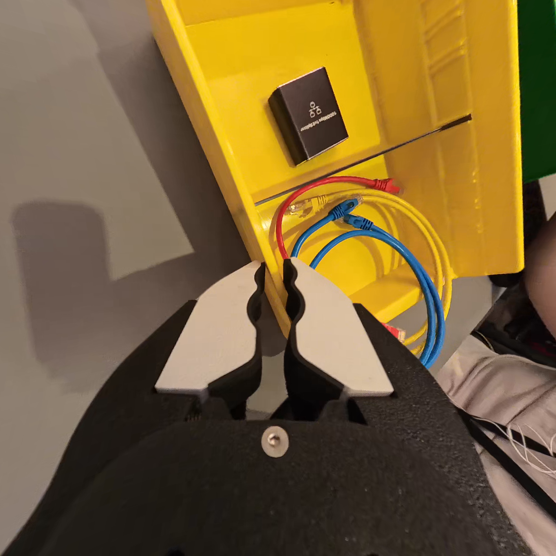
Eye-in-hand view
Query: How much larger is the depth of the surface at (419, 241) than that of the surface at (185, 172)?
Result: about 6.5cm
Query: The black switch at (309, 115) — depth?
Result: about 18.7cm
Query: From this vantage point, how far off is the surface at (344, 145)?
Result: about 22.4cm
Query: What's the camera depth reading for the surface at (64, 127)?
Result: about 15.5cm
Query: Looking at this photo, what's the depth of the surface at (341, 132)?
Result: about 20.0cm
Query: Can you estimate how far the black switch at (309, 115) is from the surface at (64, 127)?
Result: about 17.3cm
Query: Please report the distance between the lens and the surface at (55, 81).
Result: about 15.0cm
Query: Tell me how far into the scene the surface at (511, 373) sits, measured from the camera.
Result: about 38.9cm
